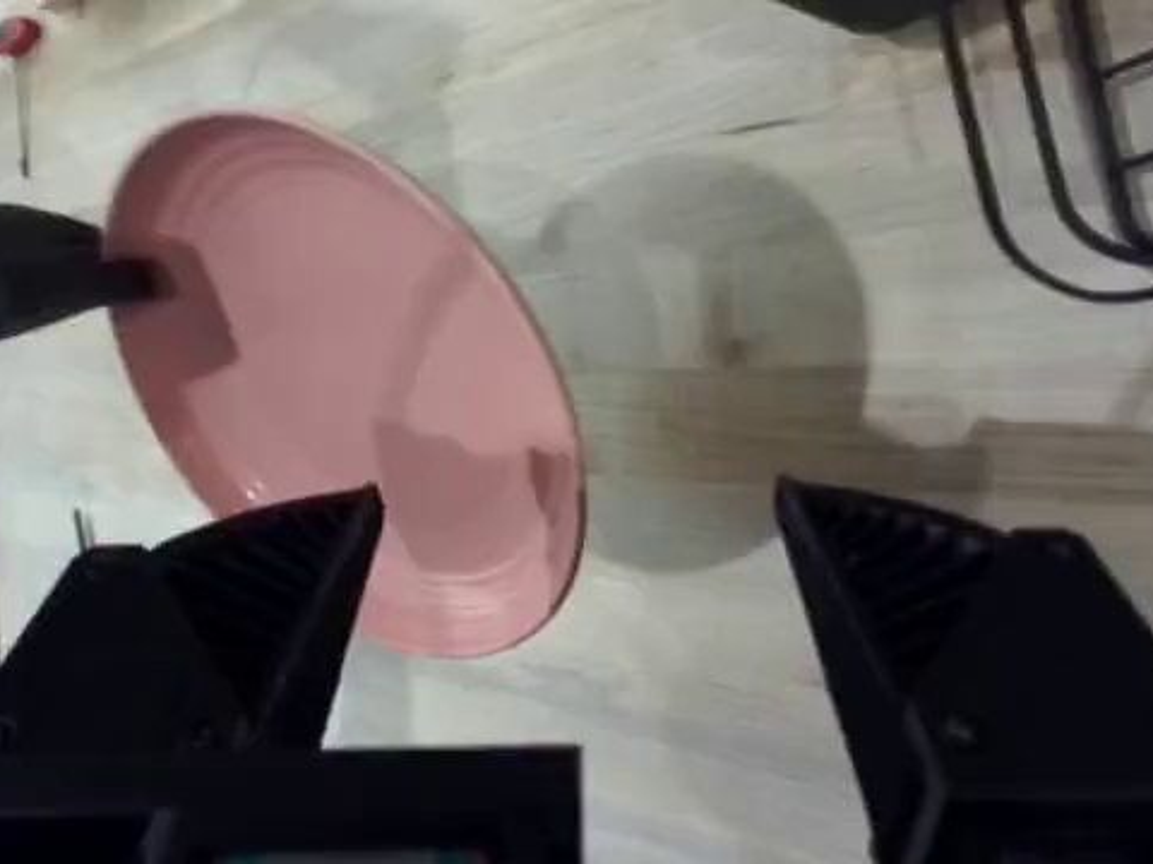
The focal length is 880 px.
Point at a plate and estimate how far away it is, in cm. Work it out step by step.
Location: (339, 361)
Endpoints: (121, 186), (575, 568)
Span in the image = √((575 − 121)² + (568 − 186)²) = 593 px
Physical span ≈ 16.9 cm
Depth = focal length × physical span / span in the image = 880 × 16.9 / 593 = 25.1 cm
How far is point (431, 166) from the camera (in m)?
0.441
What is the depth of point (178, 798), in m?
0.104
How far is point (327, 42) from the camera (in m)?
0.485
